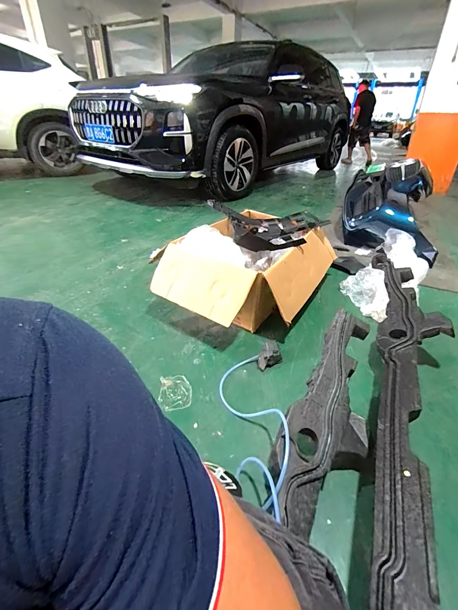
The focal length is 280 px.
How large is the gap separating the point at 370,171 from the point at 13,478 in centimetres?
265.2

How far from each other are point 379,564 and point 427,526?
10.8 centimetres

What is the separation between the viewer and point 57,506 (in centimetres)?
14.9

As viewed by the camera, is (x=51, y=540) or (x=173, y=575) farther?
(x=173, y=575)

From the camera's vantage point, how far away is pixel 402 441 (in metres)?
0.648

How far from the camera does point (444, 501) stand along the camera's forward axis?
0.710 m

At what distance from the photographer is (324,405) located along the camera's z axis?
2.572 feet

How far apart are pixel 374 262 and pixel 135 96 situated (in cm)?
233.6

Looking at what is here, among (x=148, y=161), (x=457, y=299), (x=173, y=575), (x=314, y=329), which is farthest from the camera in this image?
(x=148, y=161)

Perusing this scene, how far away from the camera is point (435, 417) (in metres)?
0.875

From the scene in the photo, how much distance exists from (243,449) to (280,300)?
51.4cm

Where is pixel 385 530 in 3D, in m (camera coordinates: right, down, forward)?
(0.272, 0.377, 0.529)

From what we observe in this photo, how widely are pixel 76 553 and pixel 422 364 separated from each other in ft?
3.937

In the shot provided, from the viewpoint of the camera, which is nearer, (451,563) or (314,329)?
(451,563)

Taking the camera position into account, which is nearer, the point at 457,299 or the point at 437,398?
the point at 437,398

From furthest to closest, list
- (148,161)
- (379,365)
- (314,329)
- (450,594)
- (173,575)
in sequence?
1. (148,161)
2. (314,329)
3. (379,365)
4. (450,594)
5. (173,575)

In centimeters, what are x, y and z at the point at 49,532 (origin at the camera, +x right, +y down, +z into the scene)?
(-7.9, 9.9, 14.8)

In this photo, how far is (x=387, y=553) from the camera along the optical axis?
0.503m

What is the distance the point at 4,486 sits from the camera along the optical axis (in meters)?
0.142

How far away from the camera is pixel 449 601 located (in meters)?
0.596

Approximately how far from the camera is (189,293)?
1126mm

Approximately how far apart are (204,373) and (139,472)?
34.02 inches

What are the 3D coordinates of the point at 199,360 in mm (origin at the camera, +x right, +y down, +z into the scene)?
(-100, 186, 1076)
